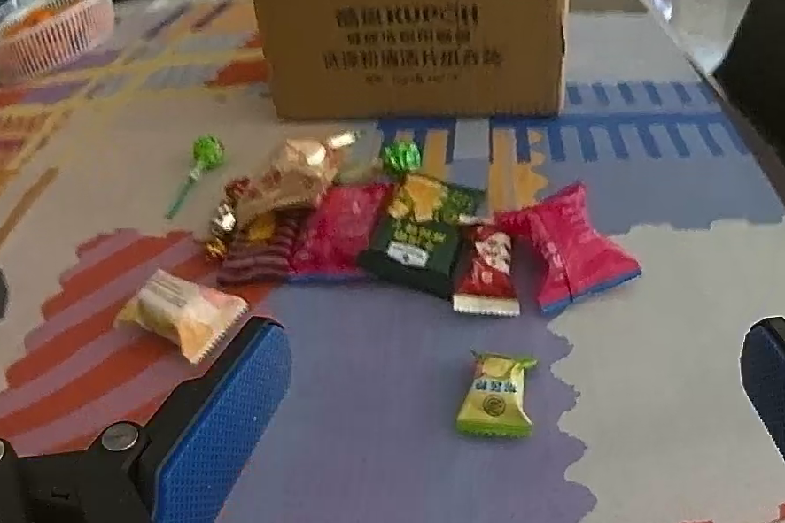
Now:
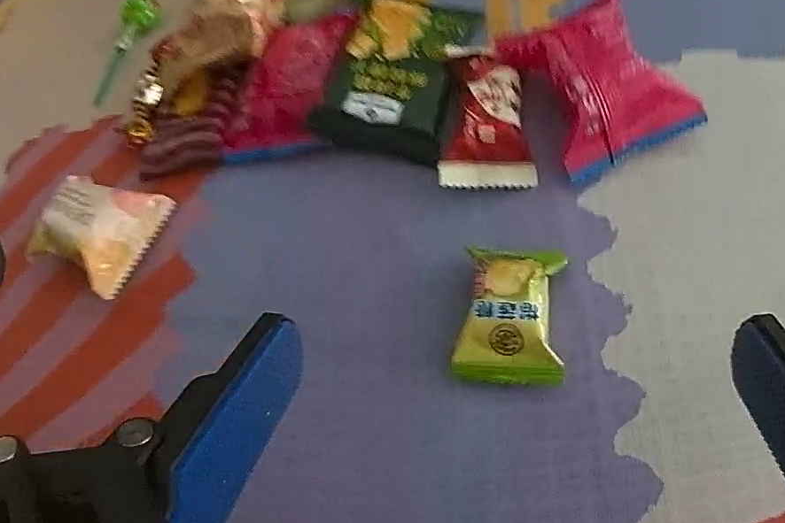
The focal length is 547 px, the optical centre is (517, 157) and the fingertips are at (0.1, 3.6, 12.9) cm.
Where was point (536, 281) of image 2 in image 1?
[516, 371]
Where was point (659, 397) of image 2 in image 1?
[597, 449]
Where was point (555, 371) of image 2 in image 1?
[526, 427]
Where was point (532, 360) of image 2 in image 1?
[511, 420]
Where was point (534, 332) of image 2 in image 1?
[513, 401]
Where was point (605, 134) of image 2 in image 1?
[567, 281]
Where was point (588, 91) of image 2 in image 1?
[557, 252]
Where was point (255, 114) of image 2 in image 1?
[315, 249]
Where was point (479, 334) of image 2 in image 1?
[476, 400]
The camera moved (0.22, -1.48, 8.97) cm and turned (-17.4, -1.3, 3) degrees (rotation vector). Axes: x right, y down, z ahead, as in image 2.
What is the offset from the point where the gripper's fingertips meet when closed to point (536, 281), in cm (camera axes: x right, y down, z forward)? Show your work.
In image 1: (516, 371)
Lens distortion: too large to triangulate
Depth by eye ≈ 15.3 cm
Right of the camera = (x - centre x) × depth / focal length = (536 - 517) × 15.3 / 547 = 0.5 cm
Down from the camera = (y - centre y) × depth / focal length = (281 - 157) × 15.3 / 547 = 3.5 cm
From the fingertips = (right, down, depth) - fingertips = (0.5, 3.5, 15.3) - (0.1, 3.6, 12.9) = (0.4, -0.1, 2.4) cm
Between the fingers? no
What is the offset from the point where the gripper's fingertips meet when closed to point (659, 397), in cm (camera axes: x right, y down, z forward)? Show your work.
In image 1: (597, 449)
Lens distortion: too large to triangulate
Depth by eye ≈ 14.2 cm
Right of the camera ≈ 4.0 cm
Down from the camera ≈ 6.9 cm
From the fingertips = (right, down, depth) - fingertips = (4.0, 6.9, 14.2) - (0.1, 3.6, 12.9) = (3.9, 3.3, 1.3) cm
Between the fingers? no
